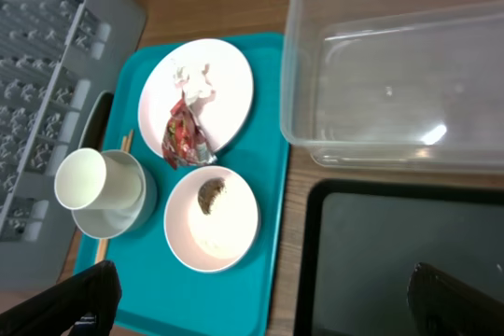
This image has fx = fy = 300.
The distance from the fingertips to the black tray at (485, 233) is 293 millimeters.
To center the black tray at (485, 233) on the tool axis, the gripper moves 215 millimeters to the right and 109 millimeters down.
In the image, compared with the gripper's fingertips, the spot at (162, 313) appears lower.
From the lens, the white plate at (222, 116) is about 417 millimeters away.
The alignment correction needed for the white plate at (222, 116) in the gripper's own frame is 57 millimeters to the left and 39 millimeters down.
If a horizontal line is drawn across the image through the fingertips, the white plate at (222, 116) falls above it.
